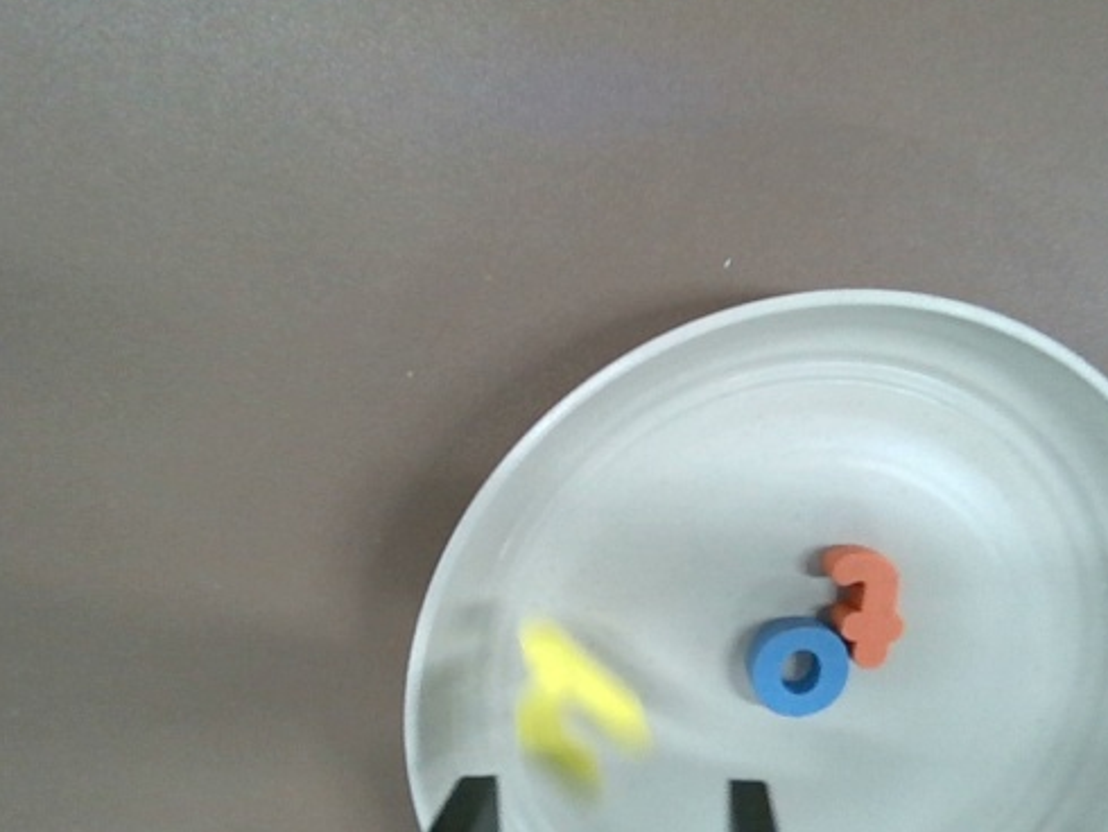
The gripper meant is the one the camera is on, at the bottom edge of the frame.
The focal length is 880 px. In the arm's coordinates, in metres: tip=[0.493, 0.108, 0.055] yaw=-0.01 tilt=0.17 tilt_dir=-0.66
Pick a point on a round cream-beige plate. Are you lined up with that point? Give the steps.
Round cream-beige plate: pixel (1077, 453)
Spot straight below the gripper: (598, 703)
Offset right in the picture ≈ 0.117 m
Offset up in the picture ≈ 0.061 m
Picture right, in the arm's axes = (cos(yaw), sin(yaw)) = (cos(-0.01), sin(-0.01)) = (1.000, -0.010)
Picture up, in the arm's axes = (-sin(yaw), cos(yaw)) = (0.010, 1.000)
Move = offset right · picture right + offset up · picture up = 0.117 · (1.000, -0.010) + 0.061 · (0.010, 1.000) = (0.118, 0.060) m
New position = tip + move = (0.493, 0.108) + (0.118, 0.060) = (0.611, 0.168) m
Length of the move = √(0.118² + 0.060²) = 0.132 m
Lined up (within 0.02 m)? 0.132 ≥ 0.02, so no
